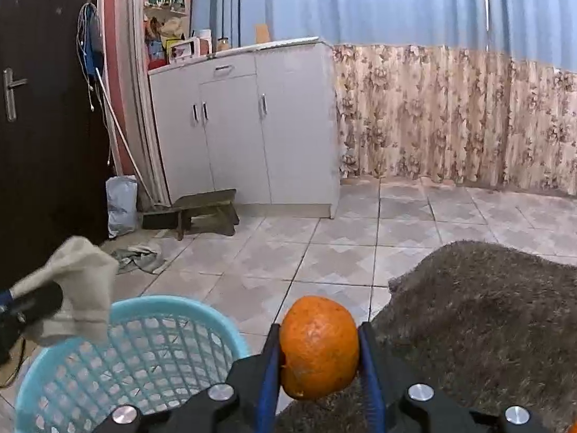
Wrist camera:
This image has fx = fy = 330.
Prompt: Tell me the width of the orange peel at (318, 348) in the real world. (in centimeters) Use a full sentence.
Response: Edge to edge, the orange peel at (318, 348) spans 2.6 cm.

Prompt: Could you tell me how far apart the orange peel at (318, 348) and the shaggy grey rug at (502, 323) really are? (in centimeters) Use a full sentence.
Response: A straight line from the orange peel at (318, 348) to the shaggy grey rug at (502, 323) would be 23.0 cm long.

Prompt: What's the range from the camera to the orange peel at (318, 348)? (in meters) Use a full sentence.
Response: The orange peel at (318, 348) sits 0.099 m from the camera.

